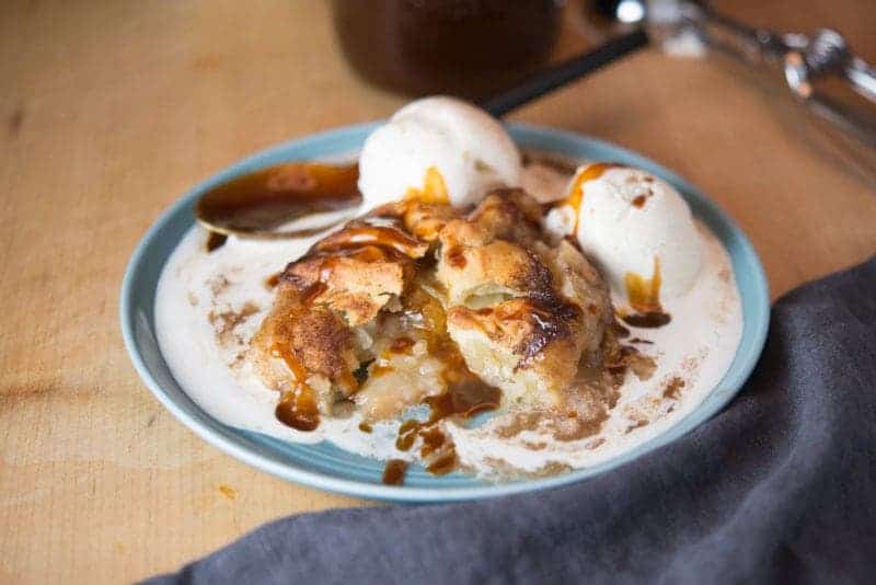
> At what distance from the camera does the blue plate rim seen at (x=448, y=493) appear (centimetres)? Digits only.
39.6
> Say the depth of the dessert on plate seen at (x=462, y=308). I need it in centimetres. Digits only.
44.1
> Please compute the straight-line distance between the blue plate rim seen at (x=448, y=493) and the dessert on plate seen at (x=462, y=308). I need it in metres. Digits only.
0.066
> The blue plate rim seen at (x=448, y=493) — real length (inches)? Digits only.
7.0
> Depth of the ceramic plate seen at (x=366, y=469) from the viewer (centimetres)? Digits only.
41.3
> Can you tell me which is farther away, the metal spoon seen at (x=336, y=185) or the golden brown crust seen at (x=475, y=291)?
metal spoon
